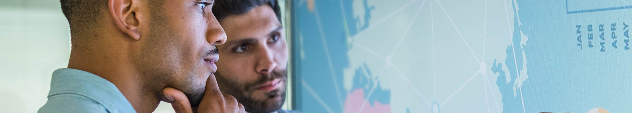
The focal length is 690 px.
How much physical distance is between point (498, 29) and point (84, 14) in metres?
0.65

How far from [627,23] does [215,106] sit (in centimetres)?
58

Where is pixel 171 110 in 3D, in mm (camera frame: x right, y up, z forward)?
(-523, -196, 2532)

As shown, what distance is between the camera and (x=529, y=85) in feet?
3.53

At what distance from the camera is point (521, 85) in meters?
1.09

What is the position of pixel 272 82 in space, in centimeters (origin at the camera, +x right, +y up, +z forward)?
(-9, -6, 152)

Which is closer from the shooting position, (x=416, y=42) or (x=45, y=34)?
(x=416, y=42)

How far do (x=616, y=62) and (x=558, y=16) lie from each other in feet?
0.41

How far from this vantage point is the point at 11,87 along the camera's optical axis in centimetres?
247

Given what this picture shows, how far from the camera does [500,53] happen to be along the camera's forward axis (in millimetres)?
1137

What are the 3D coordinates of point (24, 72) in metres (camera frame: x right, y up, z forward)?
(-1.02, -0.06, 2.49)

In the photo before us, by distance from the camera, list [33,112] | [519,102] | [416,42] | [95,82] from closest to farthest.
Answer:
1. [95,82]
2. [519,102]
3. [416,42]
4. [33,112]

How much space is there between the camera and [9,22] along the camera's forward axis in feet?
8.15

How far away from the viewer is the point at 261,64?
4.98 feet

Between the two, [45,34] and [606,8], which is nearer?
[606,8]

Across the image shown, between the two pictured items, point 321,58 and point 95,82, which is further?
point 321,58

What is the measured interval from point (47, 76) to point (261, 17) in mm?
1285

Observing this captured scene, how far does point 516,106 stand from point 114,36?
0.63 metres

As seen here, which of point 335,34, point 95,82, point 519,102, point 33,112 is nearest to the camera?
point 95,82

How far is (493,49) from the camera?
1.15 m

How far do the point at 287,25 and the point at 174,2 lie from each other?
116cm

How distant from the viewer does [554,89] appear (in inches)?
40.6

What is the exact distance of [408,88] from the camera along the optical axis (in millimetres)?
1428
